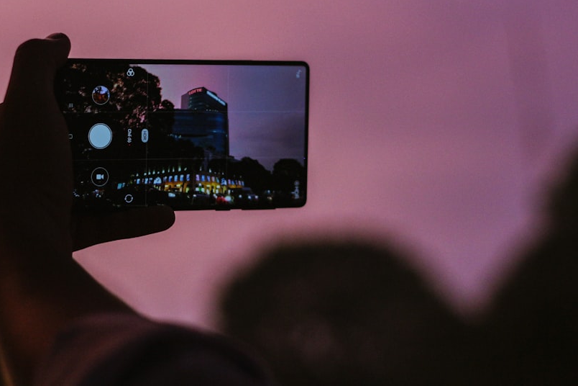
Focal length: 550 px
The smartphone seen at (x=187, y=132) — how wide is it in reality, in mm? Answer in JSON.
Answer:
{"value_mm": 78}
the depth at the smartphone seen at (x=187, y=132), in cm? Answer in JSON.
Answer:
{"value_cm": 28.7}
